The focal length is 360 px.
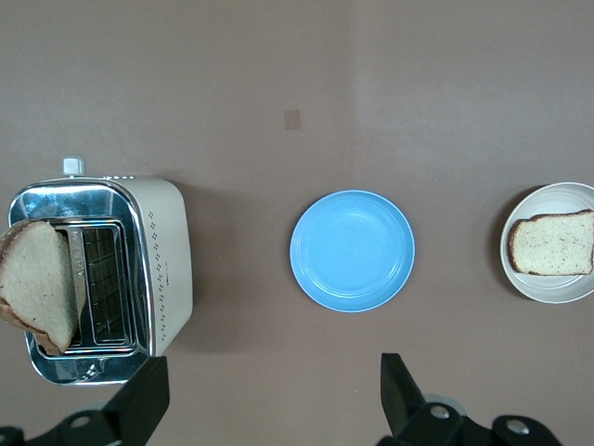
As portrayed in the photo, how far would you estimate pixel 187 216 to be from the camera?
582mm

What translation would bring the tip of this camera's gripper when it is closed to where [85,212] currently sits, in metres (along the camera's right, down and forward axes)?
(-0.229, -0.079, 0.235)

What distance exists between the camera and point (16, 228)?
36.5cm

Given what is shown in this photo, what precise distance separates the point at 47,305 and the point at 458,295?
0.588m

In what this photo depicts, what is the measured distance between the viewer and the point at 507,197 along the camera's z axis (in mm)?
582

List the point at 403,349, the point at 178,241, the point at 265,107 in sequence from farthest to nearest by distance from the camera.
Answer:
the point at 403,349 > the point at 265,107 > the point at 178,241

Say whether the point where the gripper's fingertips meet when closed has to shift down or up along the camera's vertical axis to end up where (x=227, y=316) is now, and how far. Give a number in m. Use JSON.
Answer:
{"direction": "down", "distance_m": 0.089}

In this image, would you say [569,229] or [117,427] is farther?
[569,229]

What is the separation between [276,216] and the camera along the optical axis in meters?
0.584

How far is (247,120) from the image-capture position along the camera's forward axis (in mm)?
562

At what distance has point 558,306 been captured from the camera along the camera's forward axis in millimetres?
610

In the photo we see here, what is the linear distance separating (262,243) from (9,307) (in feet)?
1.092

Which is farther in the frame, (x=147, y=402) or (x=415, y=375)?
(x=415, y=375)

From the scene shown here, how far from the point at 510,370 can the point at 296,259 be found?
0.427 m

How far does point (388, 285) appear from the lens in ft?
1.936

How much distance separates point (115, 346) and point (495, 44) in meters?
0.682

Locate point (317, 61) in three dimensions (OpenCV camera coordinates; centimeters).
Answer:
(2.8, -25.3, 55.0)

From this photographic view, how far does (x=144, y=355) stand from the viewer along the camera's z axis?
1.407ft

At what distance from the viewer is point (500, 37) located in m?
0.547

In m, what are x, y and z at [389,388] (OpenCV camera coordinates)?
(0.034, 0.061, 0.134)

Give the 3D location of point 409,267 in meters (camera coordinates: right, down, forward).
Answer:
(0.177, 0.065, 0.580)

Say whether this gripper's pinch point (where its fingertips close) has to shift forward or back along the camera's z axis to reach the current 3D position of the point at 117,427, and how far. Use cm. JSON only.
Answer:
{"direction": "back", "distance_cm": 5.5}

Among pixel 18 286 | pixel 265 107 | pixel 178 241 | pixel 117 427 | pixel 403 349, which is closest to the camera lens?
pixel 117 427

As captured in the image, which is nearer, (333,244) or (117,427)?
(117,427)

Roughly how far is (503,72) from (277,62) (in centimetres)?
35.2

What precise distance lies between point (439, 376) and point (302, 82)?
54.8 cm

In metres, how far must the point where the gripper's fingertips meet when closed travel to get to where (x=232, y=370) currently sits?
0.506
